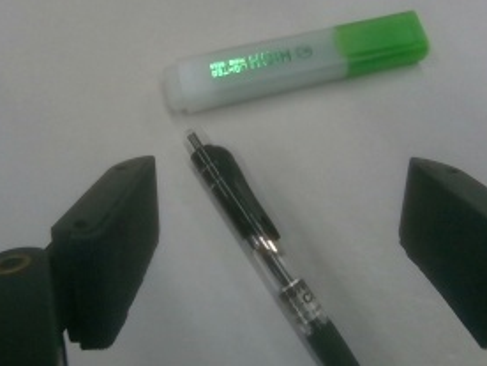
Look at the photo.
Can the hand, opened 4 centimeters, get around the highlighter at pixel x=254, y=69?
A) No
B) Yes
B
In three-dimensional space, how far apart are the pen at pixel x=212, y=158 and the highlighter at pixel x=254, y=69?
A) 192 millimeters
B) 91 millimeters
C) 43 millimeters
C
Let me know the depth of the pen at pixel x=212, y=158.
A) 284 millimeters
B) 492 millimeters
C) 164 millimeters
C
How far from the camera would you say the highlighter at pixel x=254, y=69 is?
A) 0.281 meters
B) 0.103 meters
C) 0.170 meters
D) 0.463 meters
C
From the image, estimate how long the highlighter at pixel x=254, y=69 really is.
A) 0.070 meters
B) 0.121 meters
B
